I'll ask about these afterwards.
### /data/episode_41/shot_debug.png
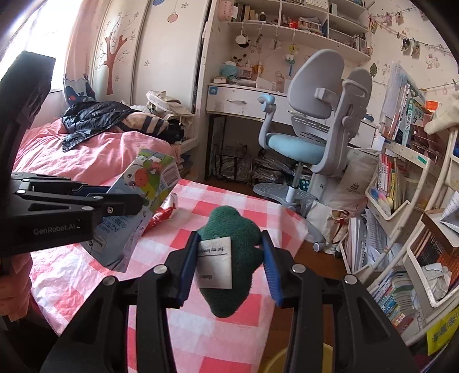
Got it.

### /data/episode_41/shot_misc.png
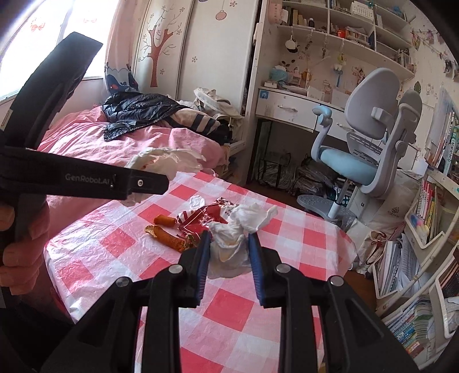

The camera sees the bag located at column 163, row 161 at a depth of 14.2 centimeters.
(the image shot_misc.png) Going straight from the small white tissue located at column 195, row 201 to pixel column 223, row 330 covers 28.1 centimeters.
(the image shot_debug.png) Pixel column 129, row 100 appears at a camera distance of 113.1 centimeters.
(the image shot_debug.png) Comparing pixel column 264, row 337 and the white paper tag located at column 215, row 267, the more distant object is pixel column 264, row 337.
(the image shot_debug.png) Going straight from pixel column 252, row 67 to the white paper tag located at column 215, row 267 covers 161.6 centimeters.
